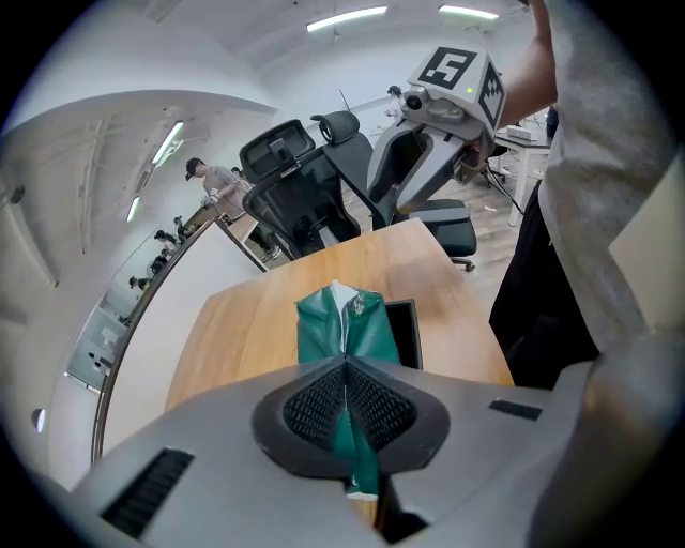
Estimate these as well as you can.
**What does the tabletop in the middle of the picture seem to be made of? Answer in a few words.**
Light brown wood

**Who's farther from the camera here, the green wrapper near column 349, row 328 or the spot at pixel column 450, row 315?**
the spot at pixel column 450, row 315

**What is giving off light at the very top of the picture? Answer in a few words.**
Ceiling lights

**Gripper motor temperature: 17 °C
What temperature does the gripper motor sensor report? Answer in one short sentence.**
The gripper motor temperature is 17 °C.

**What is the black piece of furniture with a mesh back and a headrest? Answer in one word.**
Chair

